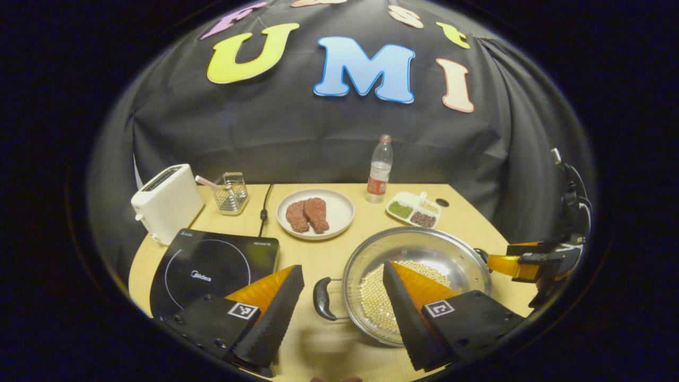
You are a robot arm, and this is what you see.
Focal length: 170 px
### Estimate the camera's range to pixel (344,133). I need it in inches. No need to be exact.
approx. 22 inches

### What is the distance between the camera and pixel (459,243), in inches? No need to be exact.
approx. 11 inches

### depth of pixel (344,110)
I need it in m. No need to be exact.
approx. 0.51 meters

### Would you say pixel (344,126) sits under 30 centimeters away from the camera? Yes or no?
no

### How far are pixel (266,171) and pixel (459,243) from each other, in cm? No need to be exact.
approx. 66 centimeters

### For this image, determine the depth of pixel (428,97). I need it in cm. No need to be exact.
approx. 49 centimeters

